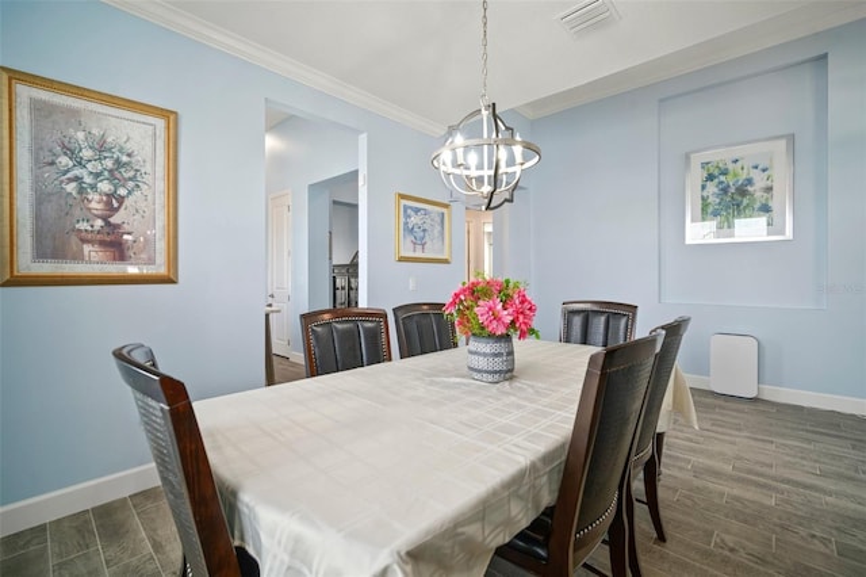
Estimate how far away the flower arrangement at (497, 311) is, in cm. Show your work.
Endpoints: (443, 307), (536, 310)
Physical size ≈ 37.3 cm
Size in pixels = √((536 - 443)² + (310 - 307)²) = 93 px
Focal length ≈ 370 px
Depth = focal length · physical size / size in pixels = 370 · 37.3 / 93 = 148.4 cm
